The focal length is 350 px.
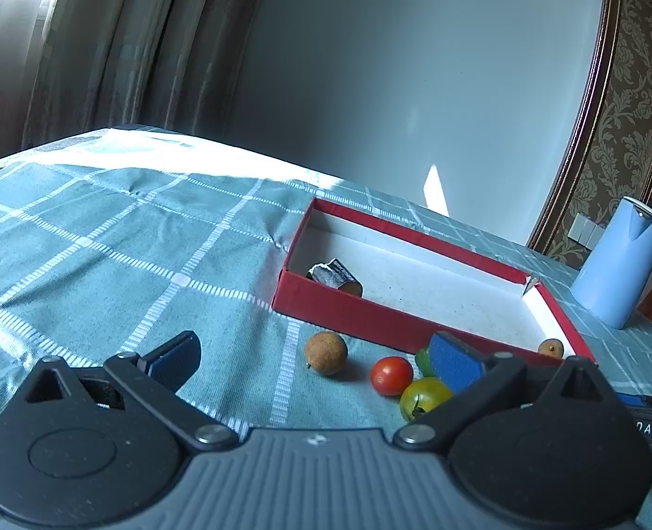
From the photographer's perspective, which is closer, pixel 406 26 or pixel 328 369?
pixel 328 369

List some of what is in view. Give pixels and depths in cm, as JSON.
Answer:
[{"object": "longan", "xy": [326, 353], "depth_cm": 19.5}]

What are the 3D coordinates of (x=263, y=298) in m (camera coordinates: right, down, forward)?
(-0.045, 0.024, 0.248)

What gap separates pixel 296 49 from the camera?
1085 millimetres

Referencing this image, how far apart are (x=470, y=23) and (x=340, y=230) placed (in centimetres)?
104.4

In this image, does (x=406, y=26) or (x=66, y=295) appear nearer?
(x=66, y=295)

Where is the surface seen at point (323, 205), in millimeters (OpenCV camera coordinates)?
(-3, -67, 392)

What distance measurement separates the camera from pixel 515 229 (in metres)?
1.093

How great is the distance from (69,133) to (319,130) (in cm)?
82.4

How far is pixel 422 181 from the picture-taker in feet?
3.738

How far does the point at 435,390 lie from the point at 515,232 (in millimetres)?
1117

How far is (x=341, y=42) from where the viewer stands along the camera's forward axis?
104.0 centimetres

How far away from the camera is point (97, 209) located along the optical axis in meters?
0.268

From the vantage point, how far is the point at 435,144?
1085 mm

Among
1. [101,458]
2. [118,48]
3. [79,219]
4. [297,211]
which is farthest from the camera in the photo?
[118,48]

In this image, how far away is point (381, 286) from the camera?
0.323 m

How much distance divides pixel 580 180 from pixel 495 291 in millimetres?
838

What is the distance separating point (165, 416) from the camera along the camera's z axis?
0.065 meters
